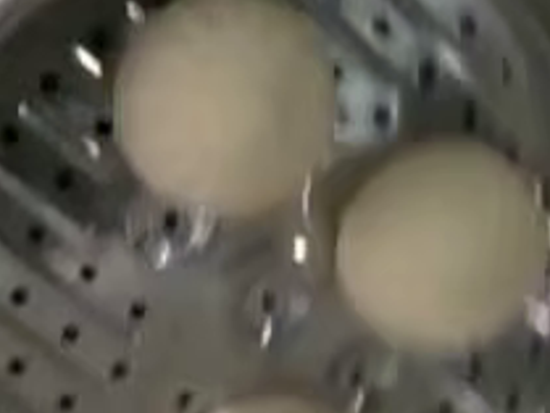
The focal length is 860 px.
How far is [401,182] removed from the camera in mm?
326

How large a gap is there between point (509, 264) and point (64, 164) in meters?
0.160

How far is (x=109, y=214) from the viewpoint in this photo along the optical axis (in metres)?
0.317

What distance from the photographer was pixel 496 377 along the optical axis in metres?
0.380

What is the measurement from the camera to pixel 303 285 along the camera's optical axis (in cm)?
34.5

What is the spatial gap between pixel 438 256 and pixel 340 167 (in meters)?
0.052

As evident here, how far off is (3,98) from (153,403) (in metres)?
0.133

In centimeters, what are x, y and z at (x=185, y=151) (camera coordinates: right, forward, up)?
(-2.9, 27.4, 1.7)

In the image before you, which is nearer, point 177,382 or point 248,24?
point 248,24

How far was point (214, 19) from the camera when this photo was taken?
11.05 inches

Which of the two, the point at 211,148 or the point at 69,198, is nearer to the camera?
the point at 211,148

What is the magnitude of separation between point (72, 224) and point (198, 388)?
0.276 ft

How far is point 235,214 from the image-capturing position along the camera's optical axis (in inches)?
11.63

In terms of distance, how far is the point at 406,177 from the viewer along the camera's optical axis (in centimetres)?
32.6

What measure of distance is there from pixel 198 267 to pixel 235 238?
0.018 metres

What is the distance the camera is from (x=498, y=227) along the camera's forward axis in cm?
31.6

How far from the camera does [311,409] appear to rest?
343 mm

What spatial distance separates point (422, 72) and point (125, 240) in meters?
0.128

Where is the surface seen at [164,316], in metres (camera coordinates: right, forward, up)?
(-0.043, 0.331, -0.043)

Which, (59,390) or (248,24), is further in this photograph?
(59,390)

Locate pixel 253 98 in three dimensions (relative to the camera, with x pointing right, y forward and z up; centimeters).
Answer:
(-0.8, 27.2, 3.3)
